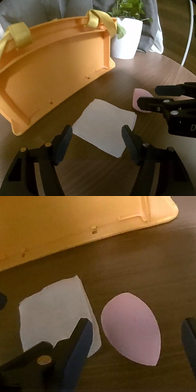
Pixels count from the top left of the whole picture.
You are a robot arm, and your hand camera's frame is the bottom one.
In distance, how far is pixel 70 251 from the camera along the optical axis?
225 millimetres

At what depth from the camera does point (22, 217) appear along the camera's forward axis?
0.190 metres

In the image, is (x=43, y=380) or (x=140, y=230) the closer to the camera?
(x=43, y=380)

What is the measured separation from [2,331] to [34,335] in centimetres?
4.9

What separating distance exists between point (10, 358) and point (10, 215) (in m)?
0.145

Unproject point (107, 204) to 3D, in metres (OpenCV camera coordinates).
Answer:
(0.007, -0.093, 0.189)

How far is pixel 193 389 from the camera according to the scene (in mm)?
118

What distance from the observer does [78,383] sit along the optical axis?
0.481 ft

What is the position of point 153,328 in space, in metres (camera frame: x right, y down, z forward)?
(0.036, 0.023, 0.126)

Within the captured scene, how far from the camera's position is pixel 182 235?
19.4cm

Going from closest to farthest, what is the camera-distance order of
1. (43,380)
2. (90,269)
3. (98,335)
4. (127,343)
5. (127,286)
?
(43,380)
(127,343)
(98,335)
(127,286)
(90,269)

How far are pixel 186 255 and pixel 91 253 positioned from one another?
0.102 metres

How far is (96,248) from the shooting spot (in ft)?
0.709

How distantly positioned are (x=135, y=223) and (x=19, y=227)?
131 millimetres

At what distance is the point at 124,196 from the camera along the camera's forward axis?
0.597 ft

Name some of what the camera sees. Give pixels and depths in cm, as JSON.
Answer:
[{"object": "pink egg-shaped sponge", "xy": [133, 333], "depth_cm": 12.9}, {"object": "cloth", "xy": [57, 314], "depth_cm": 18.0}]

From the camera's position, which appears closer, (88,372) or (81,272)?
(88,372)

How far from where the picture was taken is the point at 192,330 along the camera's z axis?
8.7 cm
